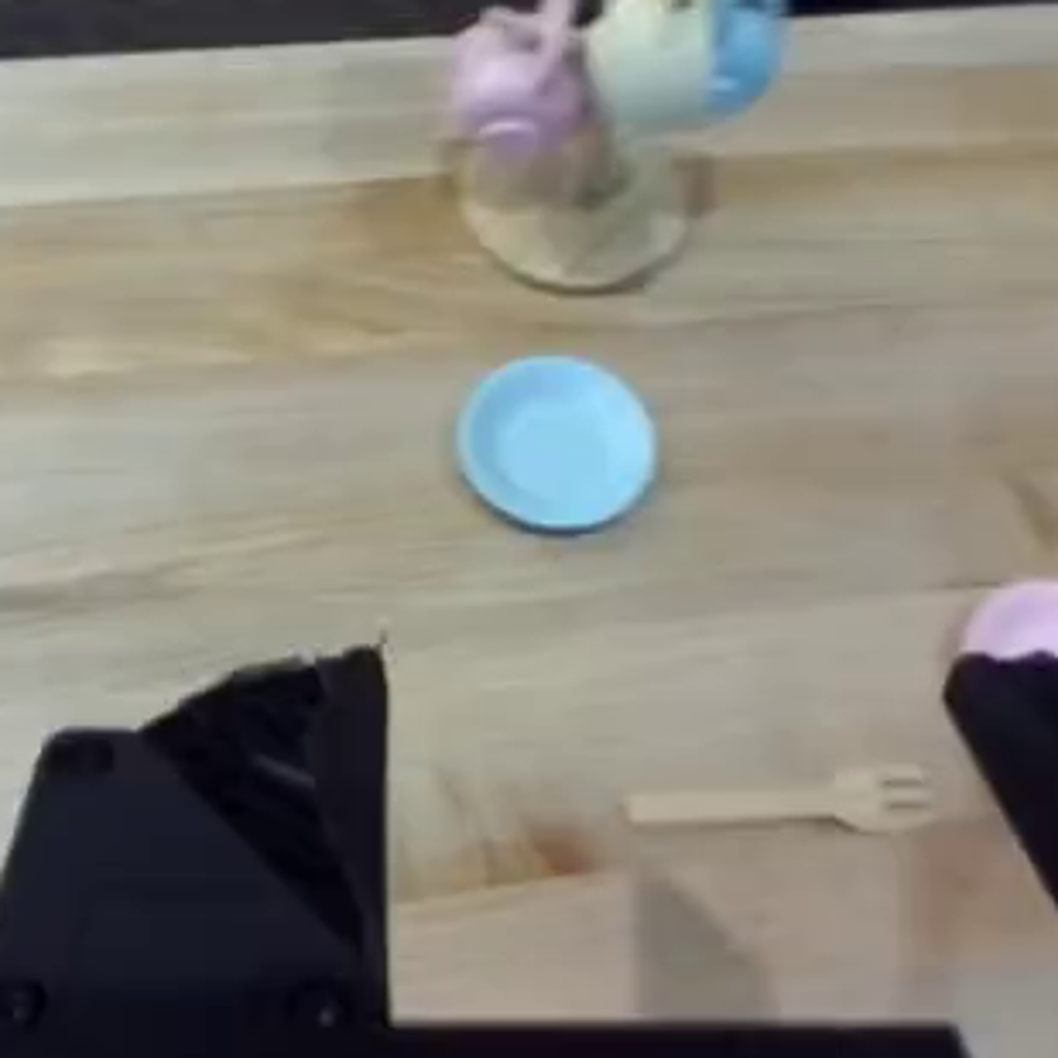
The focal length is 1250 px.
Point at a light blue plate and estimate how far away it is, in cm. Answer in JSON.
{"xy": [552, 439], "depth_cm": 50.9}
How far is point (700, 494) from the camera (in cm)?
50.8
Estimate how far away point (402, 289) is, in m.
0.541
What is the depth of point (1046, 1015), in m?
0.432
